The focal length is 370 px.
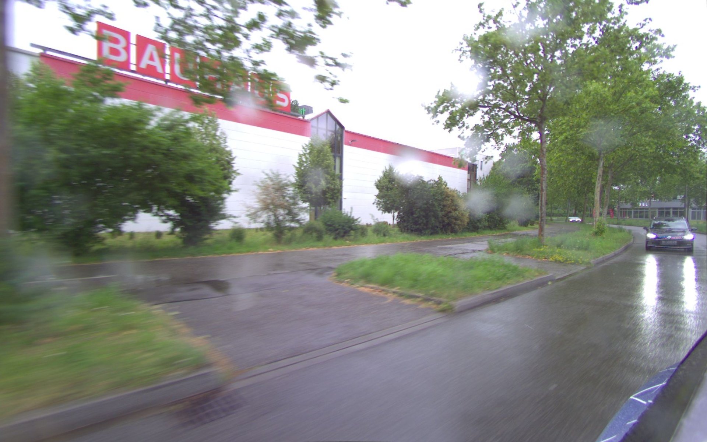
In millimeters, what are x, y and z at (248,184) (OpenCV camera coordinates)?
(-7523, -2351, 27473)

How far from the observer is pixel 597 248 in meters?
14.4

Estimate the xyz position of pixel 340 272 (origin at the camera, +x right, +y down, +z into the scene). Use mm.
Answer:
(-186, 1260, 8646)

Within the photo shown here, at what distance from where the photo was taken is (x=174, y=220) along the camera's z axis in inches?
465

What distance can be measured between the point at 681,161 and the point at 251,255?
42.5 metres

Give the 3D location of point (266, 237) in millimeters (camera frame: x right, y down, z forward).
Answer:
(-3200, 771, 14264)

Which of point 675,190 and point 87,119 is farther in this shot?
point 675,190

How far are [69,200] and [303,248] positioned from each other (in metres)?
7.17

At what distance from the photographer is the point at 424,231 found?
69.0ft

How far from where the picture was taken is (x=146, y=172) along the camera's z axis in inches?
426

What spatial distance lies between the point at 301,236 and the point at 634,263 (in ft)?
39.5

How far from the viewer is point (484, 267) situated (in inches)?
340

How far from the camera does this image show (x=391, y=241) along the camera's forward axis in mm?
17363

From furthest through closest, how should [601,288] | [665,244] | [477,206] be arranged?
[477,206] > [665,244] > [601,288]

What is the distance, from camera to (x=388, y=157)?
40.2 metres

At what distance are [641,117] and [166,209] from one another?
29.5 metres

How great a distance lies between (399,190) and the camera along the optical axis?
69.8 ft

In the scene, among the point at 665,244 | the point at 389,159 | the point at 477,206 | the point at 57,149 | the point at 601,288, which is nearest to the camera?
the point at 601,288

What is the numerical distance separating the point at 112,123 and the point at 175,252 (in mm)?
3750

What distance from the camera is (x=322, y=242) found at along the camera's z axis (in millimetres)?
14546

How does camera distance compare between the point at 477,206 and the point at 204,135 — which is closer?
the point at 204,135

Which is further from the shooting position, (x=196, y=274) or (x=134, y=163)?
(x=134, y=163)

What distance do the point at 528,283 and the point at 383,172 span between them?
24697 millimetres
